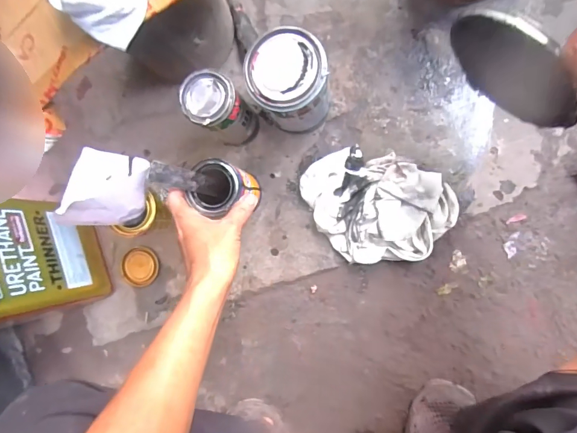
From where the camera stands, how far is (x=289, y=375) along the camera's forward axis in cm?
61.2

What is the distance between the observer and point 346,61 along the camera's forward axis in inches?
23.20

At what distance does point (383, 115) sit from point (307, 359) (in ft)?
1.327

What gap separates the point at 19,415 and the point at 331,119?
51.0cm

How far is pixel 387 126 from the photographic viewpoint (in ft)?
1.905

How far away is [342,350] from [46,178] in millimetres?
587

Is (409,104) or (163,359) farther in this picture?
(409,104)

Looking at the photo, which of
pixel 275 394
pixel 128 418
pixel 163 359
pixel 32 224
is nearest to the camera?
pixel 128 418

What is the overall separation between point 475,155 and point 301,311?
1.176ft

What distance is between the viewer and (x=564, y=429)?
279mm

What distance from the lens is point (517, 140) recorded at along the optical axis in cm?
54.8

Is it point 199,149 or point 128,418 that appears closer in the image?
point 128,418

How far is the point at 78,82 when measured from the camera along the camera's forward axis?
653 millimetres

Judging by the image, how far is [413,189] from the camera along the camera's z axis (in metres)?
0.525

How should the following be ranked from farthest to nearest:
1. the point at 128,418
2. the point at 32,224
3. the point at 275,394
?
1. the point at 275,394
2. the point at 32,224
3. the point at 128,418

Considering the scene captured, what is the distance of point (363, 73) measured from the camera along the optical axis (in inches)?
23.09

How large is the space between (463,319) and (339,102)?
0.387 meters

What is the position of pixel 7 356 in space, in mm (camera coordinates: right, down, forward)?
(-413, 206, 570)

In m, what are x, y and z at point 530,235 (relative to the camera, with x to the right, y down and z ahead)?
(0.357, 0.028, 0.549)

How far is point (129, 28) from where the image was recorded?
1.346ft

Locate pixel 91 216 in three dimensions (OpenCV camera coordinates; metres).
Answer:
(-0.240, 0.000, 0.469)

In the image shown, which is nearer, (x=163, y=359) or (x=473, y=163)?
(x=163, y=359)

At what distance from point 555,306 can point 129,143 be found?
2.329 feet
